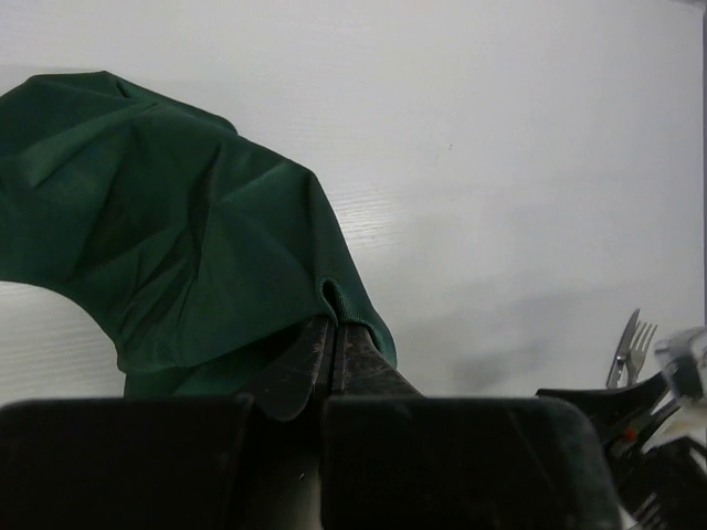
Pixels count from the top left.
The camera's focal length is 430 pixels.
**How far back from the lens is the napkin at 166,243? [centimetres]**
Somewhere near 28.9cm.

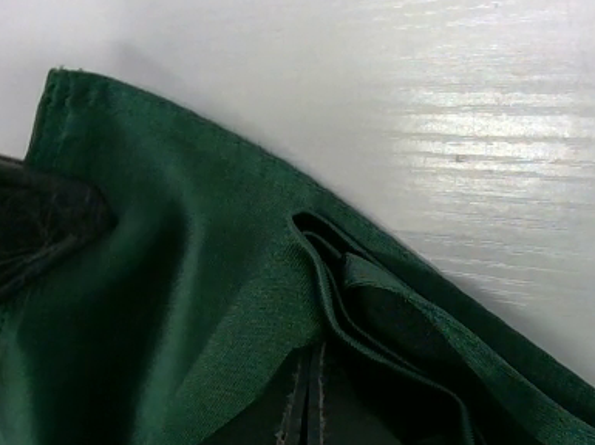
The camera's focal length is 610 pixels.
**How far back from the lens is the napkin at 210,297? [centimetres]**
Somewhere near 16.3cm.

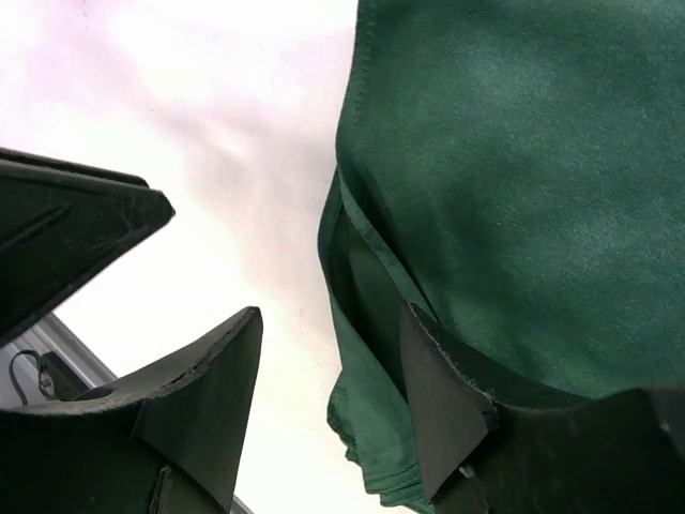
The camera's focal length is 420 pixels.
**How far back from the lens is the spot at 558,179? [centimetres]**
Somewhere near 14.3cm.

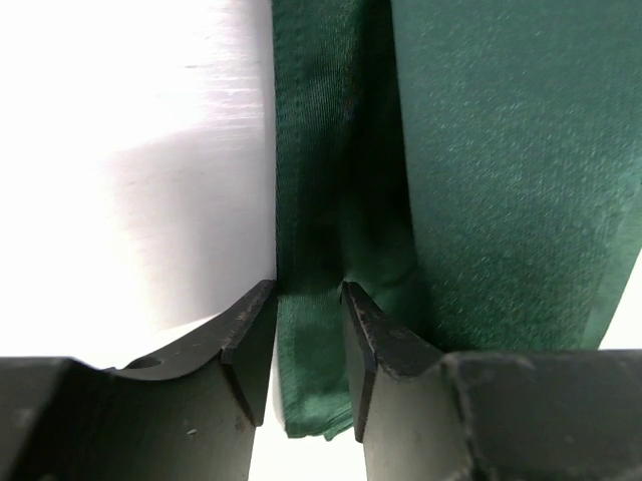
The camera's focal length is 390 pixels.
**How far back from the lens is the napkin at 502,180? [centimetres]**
Somewhere near 10.2cm.

